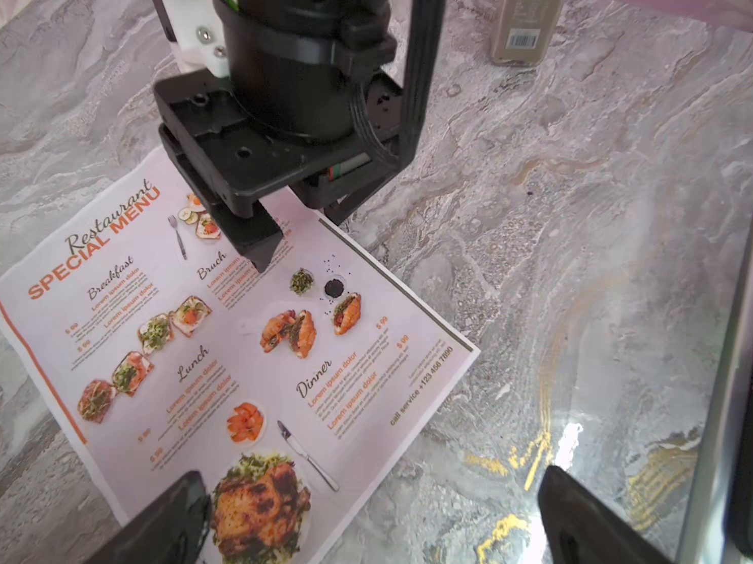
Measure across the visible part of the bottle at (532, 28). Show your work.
Physical size ≈ 4.5 cm
Edges: (497, 18), (553, 34)
Size in the image = √((553 − 497)² + (34 − 18)²) = 58 px
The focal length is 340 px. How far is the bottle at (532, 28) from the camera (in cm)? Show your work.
Distance from the camera = focal length × physical size ÷ size in the image = 340 × 4.5 ÷ 58 = 26.4 cm
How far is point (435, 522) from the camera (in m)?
0.185
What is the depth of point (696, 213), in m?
0.232
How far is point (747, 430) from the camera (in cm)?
18.4
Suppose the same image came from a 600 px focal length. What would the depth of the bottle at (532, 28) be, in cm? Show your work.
Distance from the camera = focal length × physical size ÷ size in the image = 600 × 4.5 ÷ 58 = 46.6 cm
